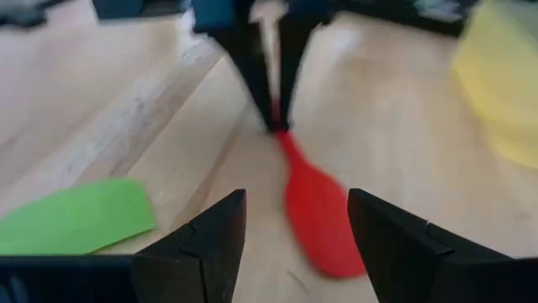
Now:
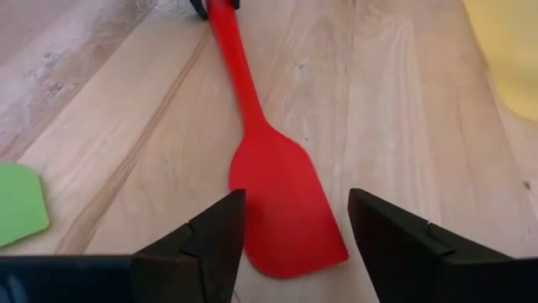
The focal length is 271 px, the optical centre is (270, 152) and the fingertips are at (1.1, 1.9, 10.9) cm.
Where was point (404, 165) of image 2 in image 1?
[423, 199]
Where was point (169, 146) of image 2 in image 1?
[234, 177]
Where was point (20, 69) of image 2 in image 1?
[119, 109]
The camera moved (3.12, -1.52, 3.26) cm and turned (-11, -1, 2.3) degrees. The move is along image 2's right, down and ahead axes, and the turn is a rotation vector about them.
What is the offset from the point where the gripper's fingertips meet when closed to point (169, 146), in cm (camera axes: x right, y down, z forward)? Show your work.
Same point in image 1: (234, 177)
Lens distortion: small
Without the rotation = (234, 177) rotated by (11, 1, -2.3) degrees = (239, 126)
Shift in x = 239 - 169 = 70 px
Pixels from centre = 239 - 270 = -31 px
Depth = (focal length · move right - pixels from centre · move ahead) / shift = (271 · 3.12 - (-31) · 3.26) / 70 = (845.52 - (-101.06)) / 70 = 946.58 / 70 = 13.5 cm
Right of the camera = (x - centre x) · depth / focal length = (169 - 270) · 13.5 / 271 = -5.0 cm
Down from the camera = (y - centre y) · depth / focal length = (146 - 152) · 13.5 / 271 = -0.3 cm
Offset = (right, down, depth) - fingertips = (-5.0, -0.3, 13.5) - (1.1, 1.9, 10.9) = (-6.1, -2.2, 2.6) cm
Between the fingers? no
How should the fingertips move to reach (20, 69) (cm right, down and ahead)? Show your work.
Same point in image 1: (119, 109)
Lens distortion: small
Without the rotation = (119, 109) rotated by (11, 1, -2.3) degrees = (115, 60)
Shift in x = 115 - 20 = 95 px
Pixels from centre = 115 - 270 = -155 px
Depth = (focal length · move right - pixels from centre · move ahead) / shift = (271 · 3.12 - (-155) · 3.26) / 95 = (845.52 - (-505.3)) / 95 = 1350.82 / 95 = 14.2 cm
Right of the camera = (x - centre x) · depth / focal length = (20 - 270) · 14.2 / 271 = -13.1 cm
Down from the camera = (y - centre y) · depth / focal length = (69 - 152) · 14.2 / 271 = -4.3 cm
Offset = (right, down, depth) - fingertips = (-13.1, -4.3, 14.2) - (1.1, 1.9, 10.9) = (-14.2, -6.2, 3.3) cm
Between the fingers? no
